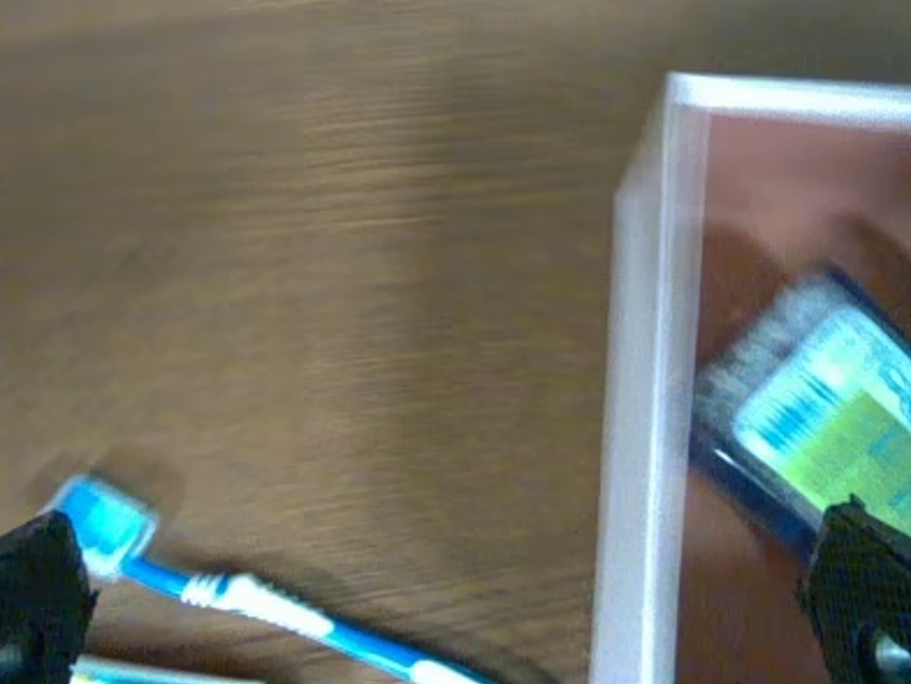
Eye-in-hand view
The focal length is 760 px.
Q1. For the blue-white toothbrush at column 114, row 525 to end up at the container at column 793, row 175, does it shift right or left? Answer in JSON.
A1. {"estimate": "right"}

Q2. Is the blue-white toothbrush at column 114, row 525 down or up from the container at column 793, row 175 as it appears in the image? Answer in JSON.
A2. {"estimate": "down"}

